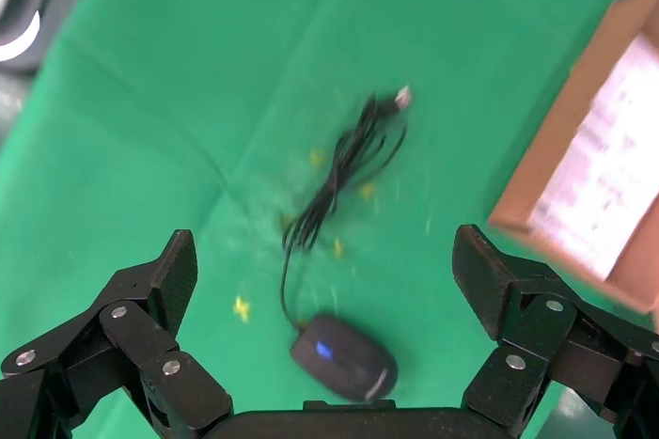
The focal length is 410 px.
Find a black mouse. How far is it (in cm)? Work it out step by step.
Position in the image: (343, 358)
Endpoints: (329, 387), (363, 333)
Apparent size = sqrt((363 - 329)^2 + (387 - 333)^2) = 64 px
Physical size ≈ 5.6 cm
Distance from the camera = focal length * physical size / apparent size = 410 * 5.6 / 64 = 35.9 cm
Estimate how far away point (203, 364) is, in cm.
35.0
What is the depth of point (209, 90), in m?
0.31
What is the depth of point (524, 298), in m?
0.11
